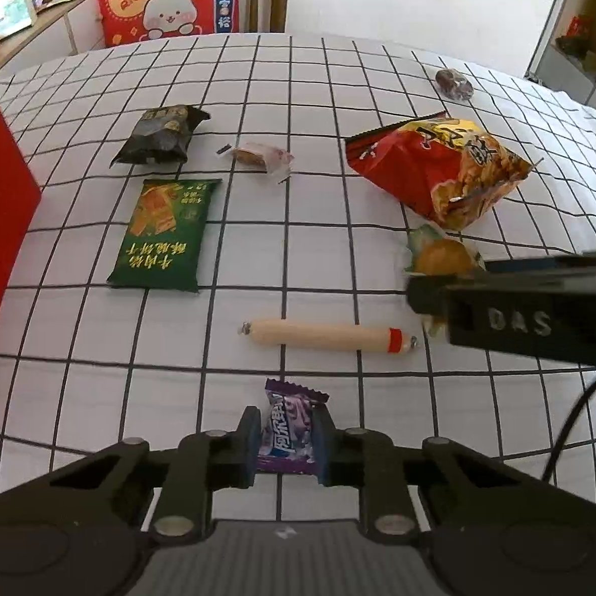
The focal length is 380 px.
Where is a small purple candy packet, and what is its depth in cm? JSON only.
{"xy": [284, 451], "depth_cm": 14.5}
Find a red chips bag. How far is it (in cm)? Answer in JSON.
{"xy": [441, 165], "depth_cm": 19.0}
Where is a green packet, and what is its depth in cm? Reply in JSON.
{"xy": [158, 253], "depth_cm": 19.4}
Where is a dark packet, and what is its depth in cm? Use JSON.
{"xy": [161, 133], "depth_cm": 22.0}
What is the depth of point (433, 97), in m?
0.308
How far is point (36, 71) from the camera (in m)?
0.341
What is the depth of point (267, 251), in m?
0.212
